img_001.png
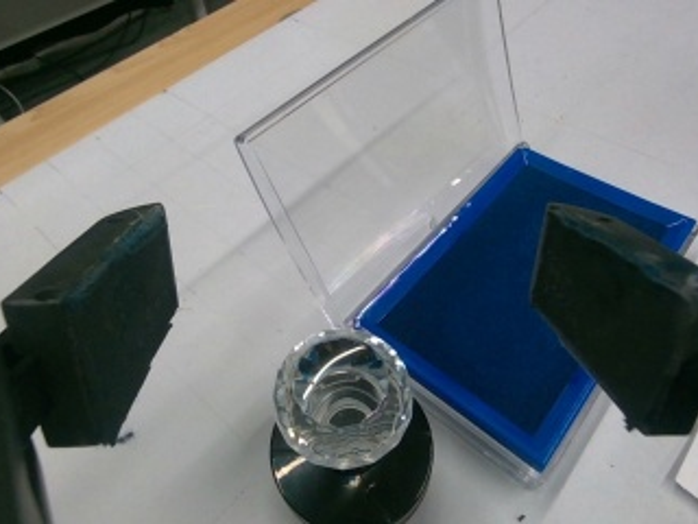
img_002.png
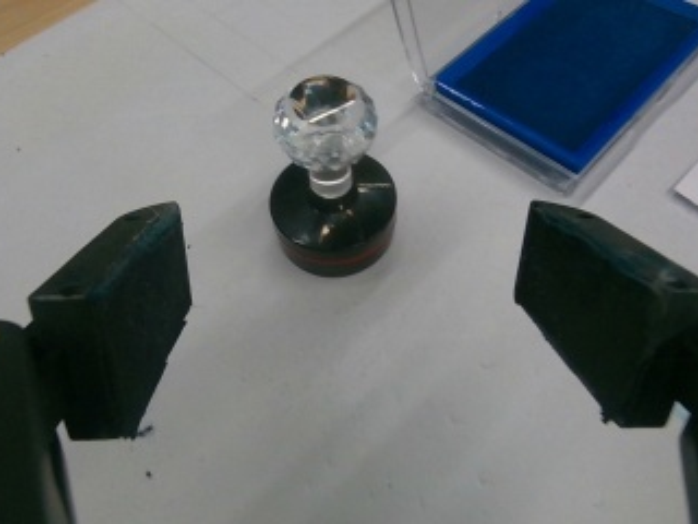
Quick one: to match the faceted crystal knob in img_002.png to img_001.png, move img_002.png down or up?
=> down
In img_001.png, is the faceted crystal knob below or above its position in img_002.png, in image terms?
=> below
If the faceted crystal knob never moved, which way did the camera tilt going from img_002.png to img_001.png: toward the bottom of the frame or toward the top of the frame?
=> toward the top of the frame
